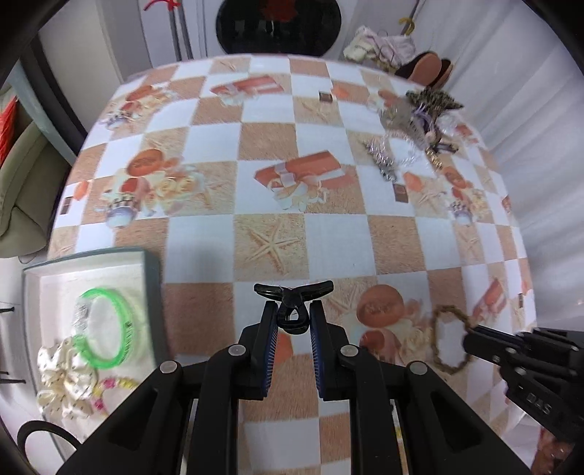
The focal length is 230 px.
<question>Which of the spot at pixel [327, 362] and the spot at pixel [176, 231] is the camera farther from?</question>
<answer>spot at pixel [176, 231]</answer>
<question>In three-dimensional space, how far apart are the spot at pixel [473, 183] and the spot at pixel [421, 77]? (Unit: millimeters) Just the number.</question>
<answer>546</answer>
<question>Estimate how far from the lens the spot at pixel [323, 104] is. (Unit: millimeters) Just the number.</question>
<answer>270</answer>
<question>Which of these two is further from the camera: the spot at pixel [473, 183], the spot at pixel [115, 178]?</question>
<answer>spot at pixel [473, 183]</answer>
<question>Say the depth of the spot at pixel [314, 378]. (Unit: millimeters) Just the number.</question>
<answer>173</answer>
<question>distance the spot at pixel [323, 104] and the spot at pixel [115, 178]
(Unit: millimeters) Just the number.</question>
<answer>294</answer>
